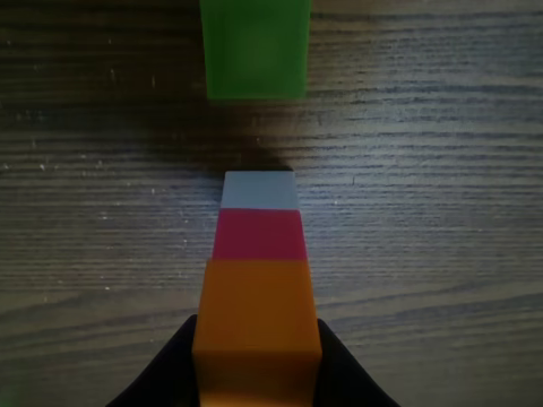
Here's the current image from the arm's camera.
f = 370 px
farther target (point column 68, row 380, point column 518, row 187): Point column 68, row 380.
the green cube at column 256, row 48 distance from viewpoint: 8.9 cm.
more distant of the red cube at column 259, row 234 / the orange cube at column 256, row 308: The red cube.
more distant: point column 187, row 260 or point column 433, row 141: Point column 187, row 260.
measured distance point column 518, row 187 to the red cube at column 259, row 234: 10.9 cm.
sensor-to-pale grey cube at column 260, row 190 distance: 12.6 cm.
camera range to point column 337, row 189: 14.4 cm.
